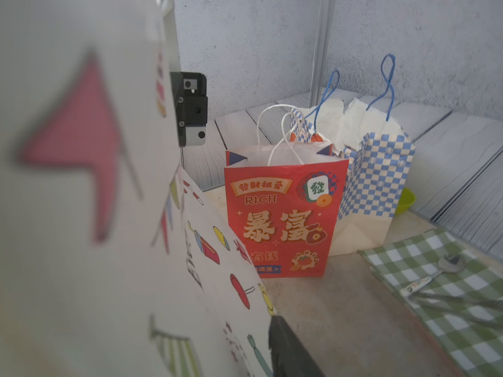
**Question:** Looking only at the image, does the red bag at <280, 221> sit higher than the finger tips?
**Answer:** Yep

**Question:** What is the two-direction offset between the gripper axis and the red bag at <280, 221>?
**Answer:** Right by 10.8 centimetres; down by 12.8 centimetres

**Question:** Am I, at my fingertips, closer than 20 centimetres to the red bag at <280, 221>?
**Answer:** Nope

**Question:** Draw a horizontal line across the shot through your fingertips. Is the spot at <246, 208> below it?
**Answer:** Nope

